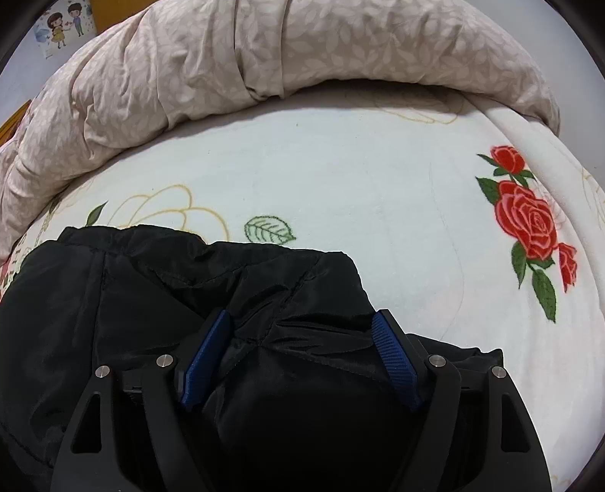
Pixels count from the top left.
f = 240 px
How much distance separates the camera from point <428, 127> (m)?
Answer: 0.228m.
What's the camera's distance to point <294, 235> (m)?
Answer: 0.166m.
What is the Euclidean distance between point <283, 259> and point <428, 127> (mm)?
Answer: 243mm.
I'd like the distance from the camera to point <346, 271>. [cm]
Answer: 12.8cm.
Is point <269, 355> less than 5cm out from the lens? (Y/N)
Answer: N.
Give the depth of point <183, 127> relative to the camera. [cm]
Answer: 29.4cm.
